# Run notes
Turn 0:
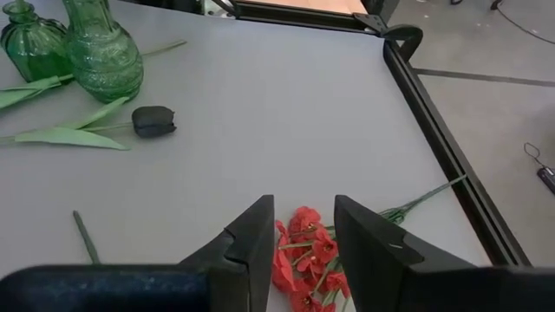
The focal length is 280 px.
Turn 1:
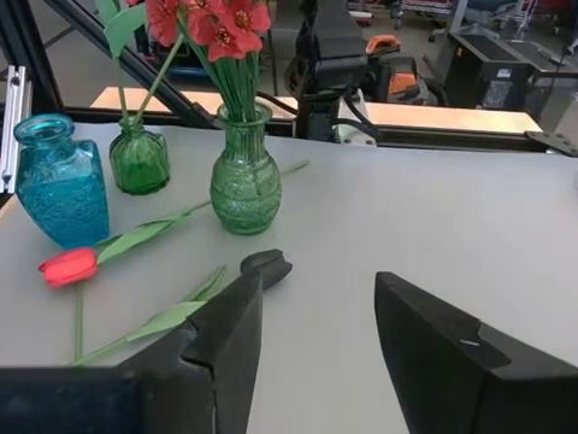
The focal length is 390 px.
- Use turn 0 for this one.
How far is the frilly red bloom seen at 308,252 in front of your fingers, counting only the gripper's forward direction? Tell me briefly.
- About 0.120 meters along the axis.
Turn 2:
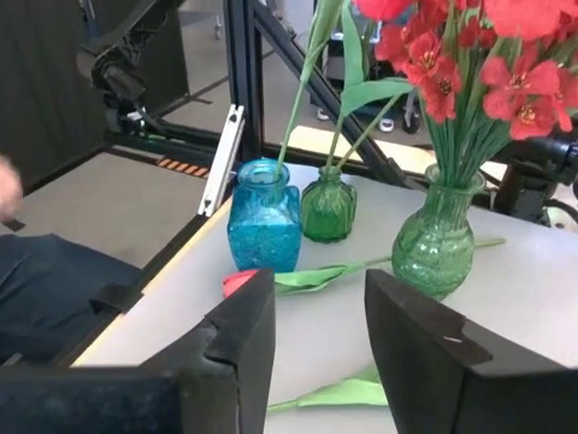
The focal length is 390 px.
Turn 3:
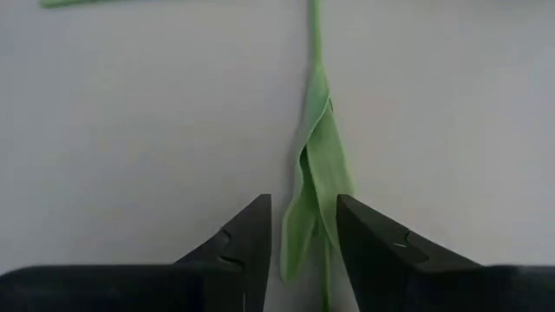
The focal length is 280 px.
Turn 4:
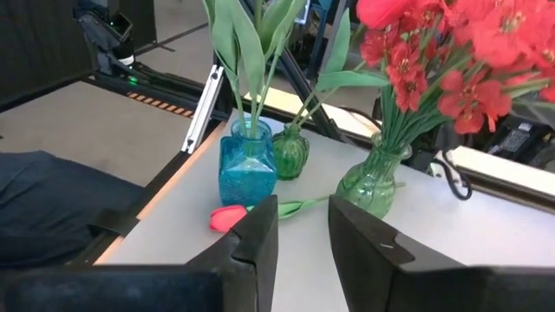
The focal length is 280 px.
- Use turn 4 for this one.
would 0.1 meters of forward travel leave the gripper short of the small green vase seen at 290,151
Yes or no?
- yes
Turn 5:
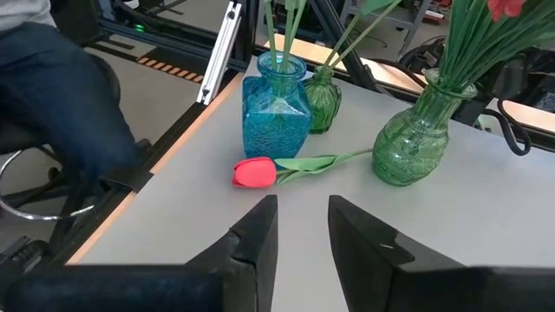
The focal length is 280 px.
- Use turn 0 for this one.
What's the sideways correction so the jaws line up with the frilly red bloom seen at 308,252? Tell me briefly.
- Around 0.017 meters right.
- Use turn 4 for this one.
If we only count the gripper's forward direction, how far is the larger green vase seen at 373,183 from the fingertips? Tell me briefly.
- 0.219 meters.
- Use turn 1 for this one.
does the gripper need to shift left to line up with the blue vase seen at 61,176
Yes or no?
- yes
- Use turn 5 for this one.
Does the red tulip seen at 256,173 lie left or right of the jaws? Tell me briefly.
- Left for the red tulip seen at 256,173.
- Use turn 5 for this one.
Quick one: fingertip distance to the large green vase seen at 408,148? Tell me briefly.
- About 0.236 meters.
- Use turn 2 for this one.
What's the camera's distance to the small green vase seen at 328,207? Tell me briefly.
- Close to 0.439 meters.
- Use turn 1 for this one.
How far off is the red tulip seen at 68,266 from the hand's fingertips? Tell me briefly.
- About 0.304 meters straight-line.
